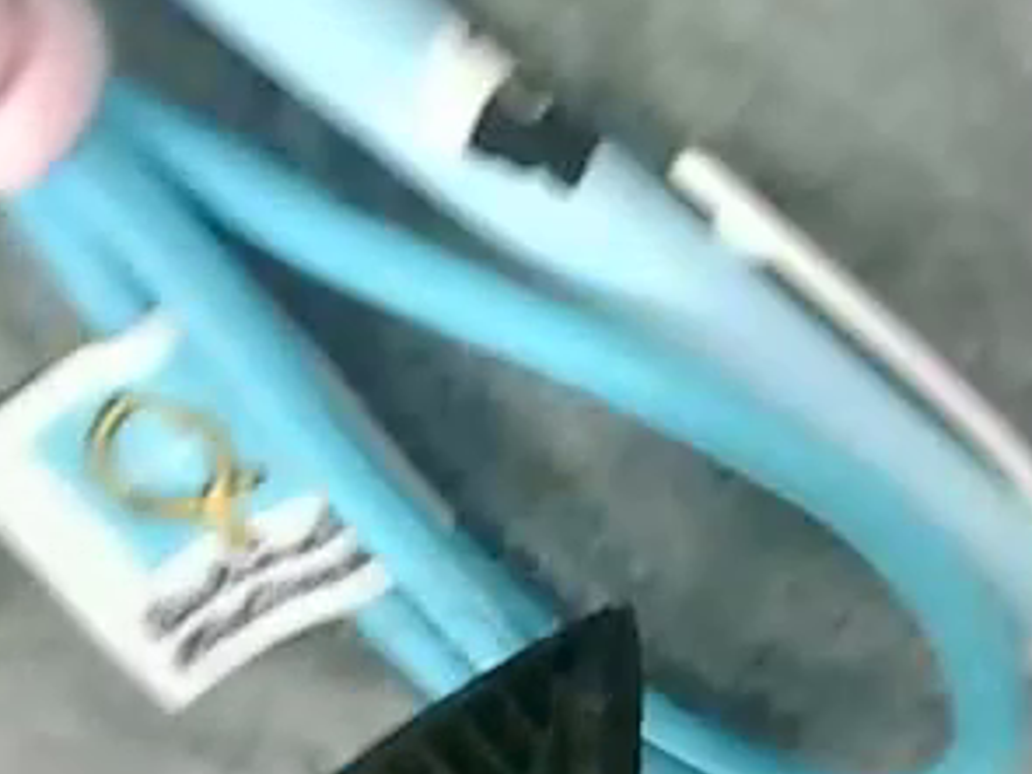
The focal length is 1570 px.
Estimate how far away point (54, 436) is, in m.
0.12
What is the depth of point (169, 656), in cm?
12.9
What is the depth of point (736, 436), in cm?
12.0
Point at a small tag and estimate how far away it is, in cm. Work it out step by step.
Pixel: (180, 544)
Edges: (35, 376), (272, 647)
Size in pixels = sqrt((272 - 35)**2 + (647 - 376)**2) = 360 px
Physical size ~ 2.8 cm
Distance from the camera = focal length * physical size / size in pixels = 1570 * 2.8 / 360 = 12.2 cm
